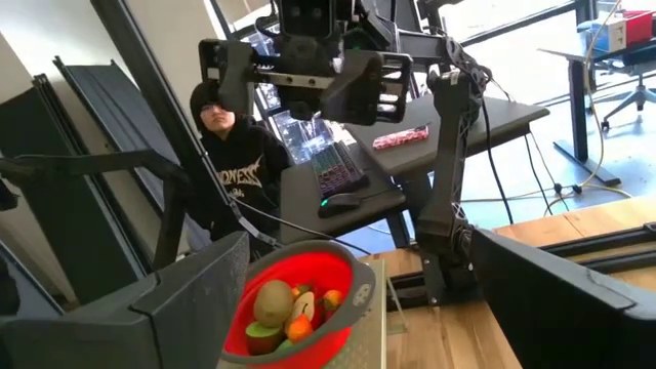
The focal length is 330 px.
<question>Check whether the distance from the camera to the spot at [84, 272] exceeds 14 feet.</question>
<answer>No.</answer>
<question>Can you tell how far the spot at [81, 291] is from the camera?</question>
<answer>8.4 feet.</answer>
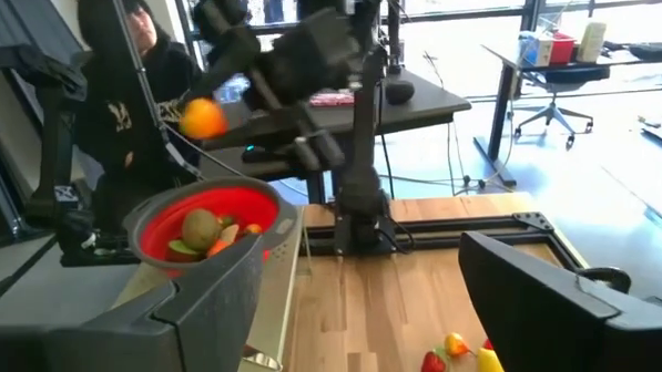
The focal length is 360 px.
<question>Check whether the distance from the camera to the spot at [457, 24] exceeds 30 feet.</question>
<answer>No.</answer>
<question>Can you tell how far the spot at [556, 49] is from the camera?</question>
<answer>6.4 feet.</answer>
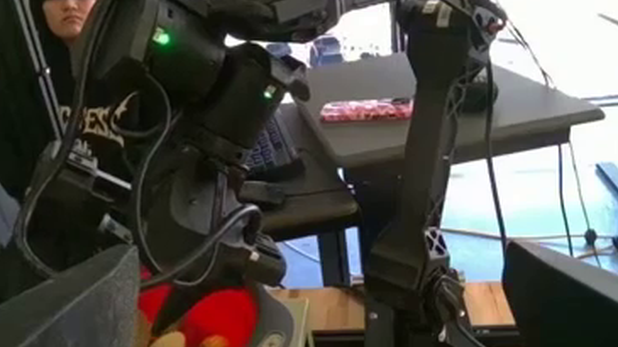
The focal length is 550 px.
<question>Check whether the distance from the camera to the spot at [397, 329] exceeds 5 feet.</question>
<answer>No.</answer>
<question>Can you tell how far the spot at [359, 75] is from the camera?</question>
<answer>4.1 feet.</answer>
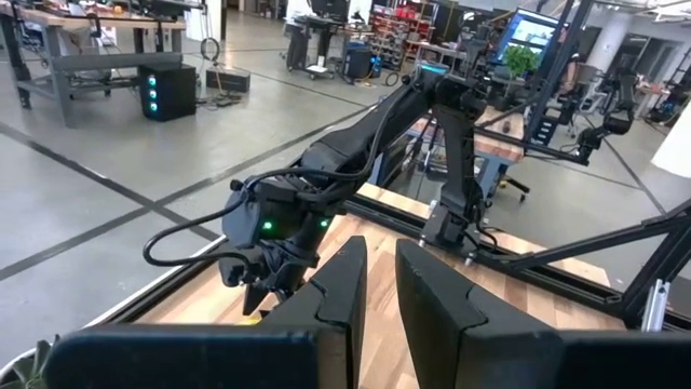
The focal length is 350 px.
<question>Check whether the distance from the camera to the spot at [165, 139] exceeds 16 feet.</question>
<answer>No.</answer>
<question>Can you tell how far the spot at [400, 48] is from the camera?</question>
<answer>17.3 feet.</answer>
